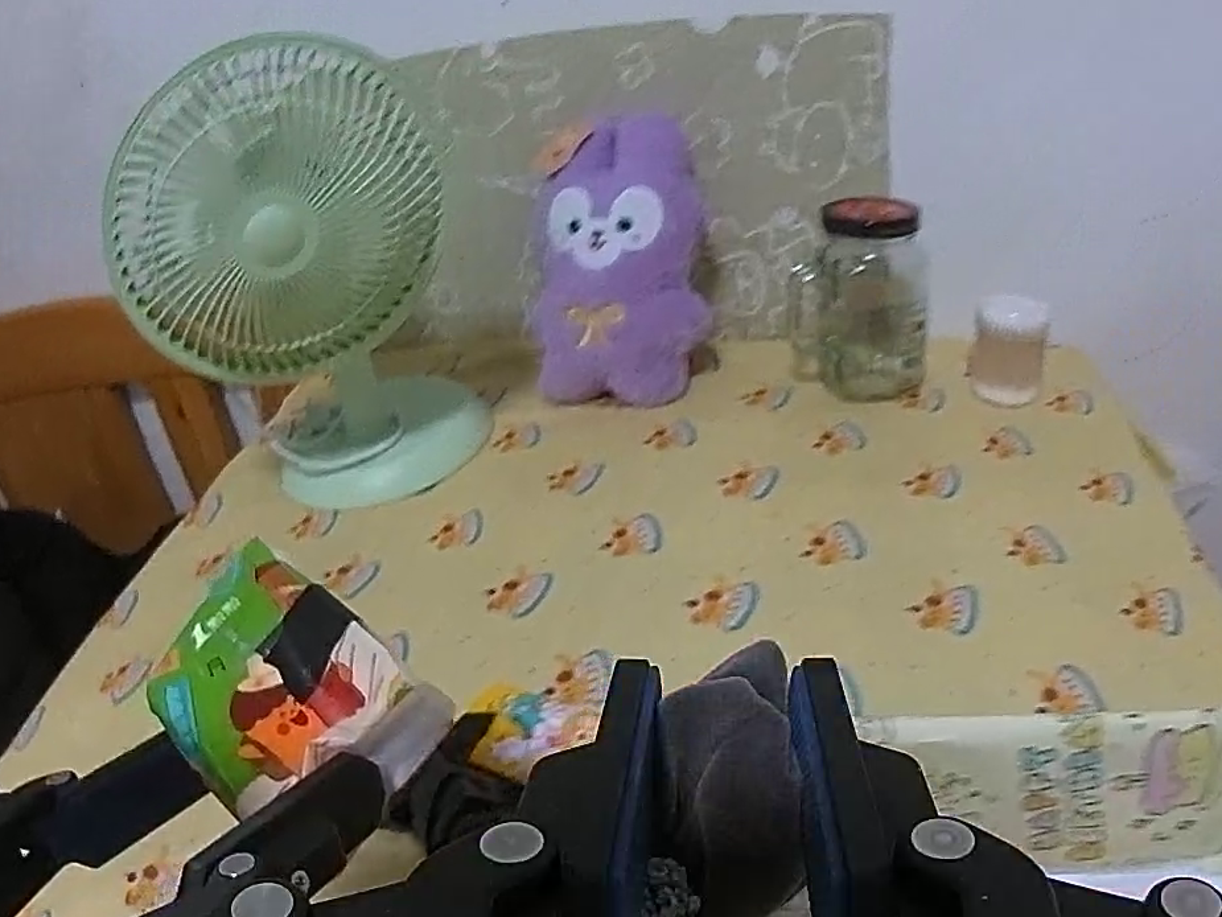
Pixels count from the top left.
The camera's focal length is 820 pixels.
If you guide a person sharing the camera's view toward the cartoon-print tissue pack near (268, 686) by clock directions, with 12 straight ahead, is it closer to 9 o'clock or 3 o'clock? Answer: 9 o'clock.
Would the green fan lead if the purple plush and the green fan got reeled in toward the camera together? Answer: Yes.
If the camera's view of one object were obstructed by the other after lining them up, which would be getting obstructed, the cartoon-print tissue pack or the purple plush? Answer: The purple plush.
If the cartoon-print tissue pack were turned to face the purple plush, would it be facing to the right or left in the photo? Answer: Right.
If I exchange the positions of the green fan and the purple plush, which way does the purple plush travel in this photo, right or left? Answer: Left.
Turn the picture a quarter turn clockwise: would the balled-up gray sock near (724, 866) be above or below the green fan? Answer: Below.
